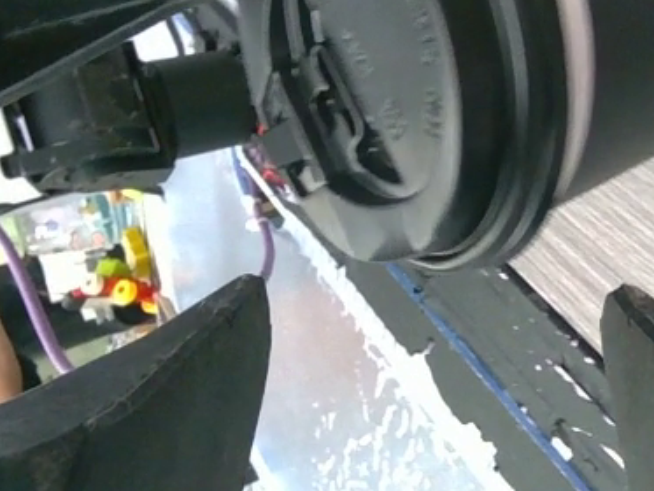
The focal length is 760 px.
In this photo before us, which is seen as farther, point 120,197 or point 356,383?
point 120,197

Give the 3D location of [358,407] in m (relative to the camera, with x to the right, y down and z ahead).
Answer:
(0.023, 0.107, 0.511)

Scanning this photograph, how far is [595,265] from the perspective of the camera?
26.8 centimetres

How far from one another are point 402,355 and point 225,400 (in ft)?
1.03

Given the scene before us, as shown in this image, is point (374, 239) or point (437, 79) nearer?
point (437, 79)

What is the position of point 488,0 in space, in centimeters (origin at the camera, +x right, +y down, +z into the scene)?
(2.4, -3.7, 11.1)

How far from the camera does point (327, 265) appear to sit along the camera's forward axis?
0.49m

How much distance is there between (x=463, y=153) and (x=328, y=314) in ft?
1.31

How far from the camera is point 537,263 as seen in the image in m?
0.30

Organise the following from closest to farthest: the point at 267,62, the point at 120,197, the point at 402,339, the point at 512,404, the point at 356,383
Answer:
the point at 267,62
the point at 512,404
the point at 402,339
the point at 356,383
the point at 120,197

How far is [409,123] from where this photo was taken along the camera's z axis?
12.8cm

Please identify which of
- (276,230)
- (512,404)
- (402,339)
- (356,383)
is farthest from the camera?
(276,230)

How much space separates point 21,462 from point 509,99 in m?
0.08

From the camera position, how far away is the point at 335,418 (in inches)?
22.02

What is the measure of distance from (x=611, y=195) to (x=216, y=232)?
495 mm

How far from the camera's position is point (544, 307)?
30.6 centimetres

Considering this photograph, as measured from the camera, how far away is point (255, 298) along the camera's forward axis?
0.452ft

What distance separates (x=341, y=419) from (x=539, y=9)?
0.47 metres

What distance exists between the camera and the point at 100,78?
0.43m

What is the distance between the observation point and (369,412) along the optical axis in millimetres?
496

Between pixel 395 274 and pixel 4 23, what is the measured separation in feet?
0.91

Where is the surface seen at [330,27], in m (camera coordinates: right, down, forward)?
(0.001, -0.042, 0.144)

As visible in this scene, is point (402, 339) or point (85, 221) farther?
point (85, 221)
